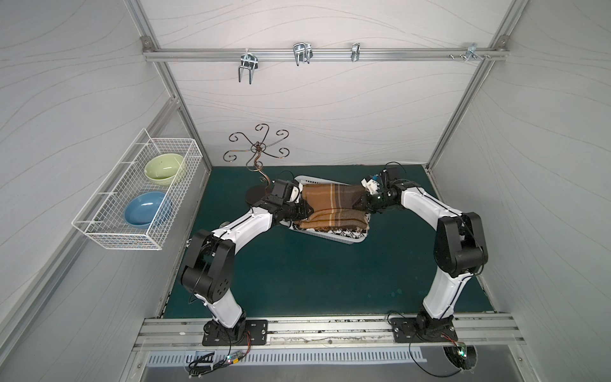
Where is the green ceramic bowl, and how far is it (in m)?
(160, 169), 0.749 m
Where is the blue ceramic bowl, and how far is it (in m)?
(148, 209), 0.677 m
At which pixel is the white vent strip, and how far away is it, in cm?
(252, 356), 71.3 cm
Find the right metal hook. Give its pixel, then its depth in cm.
(473, 53), 77.4 cm
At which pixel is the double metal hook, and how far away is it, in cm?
(249, 61), 79.2 cm
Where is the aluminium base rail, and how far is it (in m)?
(376, 333), 0.764 m
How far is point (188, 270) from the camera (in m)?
0.478
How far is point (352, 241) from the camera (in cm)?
85.1
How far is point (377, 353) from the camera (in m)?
0.717
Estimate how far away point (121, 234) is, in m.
0.546
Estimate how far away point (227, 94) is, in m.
0.942
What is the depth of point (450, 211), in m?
0.555
